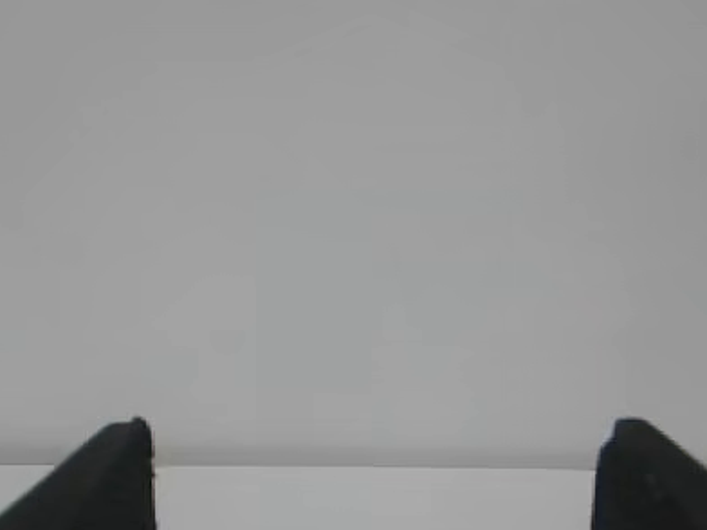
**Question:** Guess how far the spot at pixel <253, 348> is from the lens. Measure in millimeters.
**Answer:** 677

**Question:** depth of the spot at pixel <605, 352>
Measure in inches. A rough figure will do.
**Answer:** 25

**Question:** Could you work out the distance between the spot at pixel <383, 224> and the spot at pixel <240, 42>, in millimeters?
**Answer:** 153

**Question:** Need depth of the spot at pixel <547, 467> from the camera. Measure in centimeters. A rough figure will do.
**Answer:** 69

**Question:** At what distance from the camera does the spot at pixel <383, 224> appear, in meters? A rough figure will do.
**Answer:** 0.61

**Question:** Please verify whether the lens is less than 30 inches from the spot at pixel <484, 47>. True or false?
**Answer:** true

